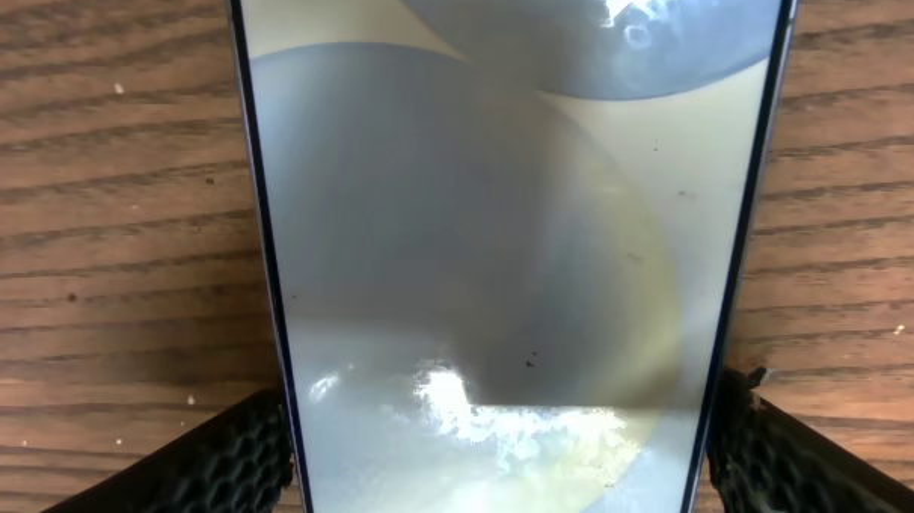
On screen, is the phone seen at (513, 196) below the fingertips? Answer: no
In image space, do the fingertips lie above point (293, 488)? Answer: yes
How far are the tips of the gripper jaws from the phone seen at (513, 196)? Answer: approx. 4.7 cm
